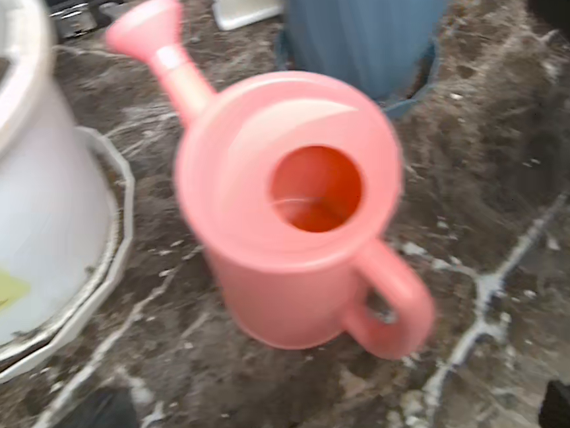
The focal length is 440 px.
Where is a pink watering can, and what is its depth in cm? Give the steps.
Location: (288, 158)
Edge pixels: (185, 218), (391, 128)
Apparent size = sqrt((391 - 185)^2 + (218 - 128)^2) = 225 px
Physical size ≈ 9.1 cm
Distance = focal length * physical size / apparent size = 440 * 9.1 / 225 = 17.8 cm
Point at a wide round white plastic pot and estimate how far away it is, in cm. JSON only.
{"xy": [6, 205], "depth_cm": 18.8}
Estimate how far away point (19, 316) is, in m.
0.234
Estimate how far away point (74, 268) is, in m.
0.250
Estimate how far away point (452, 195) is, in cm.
31.6
